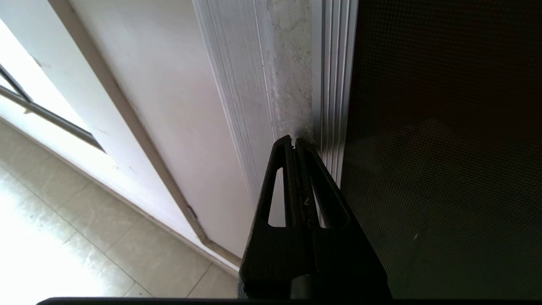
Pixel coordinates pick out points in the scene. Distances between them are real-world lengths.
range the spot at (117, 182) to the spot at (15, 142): 1.70 meters
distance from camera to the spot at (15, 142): 2.45 meters
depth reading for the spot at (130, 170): 1.17 meters
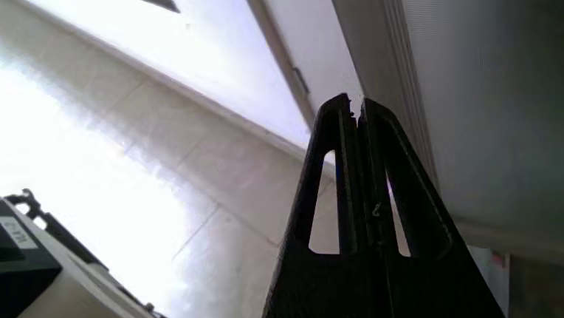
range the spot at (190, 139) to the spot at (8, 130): 1.17 meters
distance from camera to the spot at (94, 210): 1.99 meters
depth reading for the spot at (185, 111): 2.12 meters
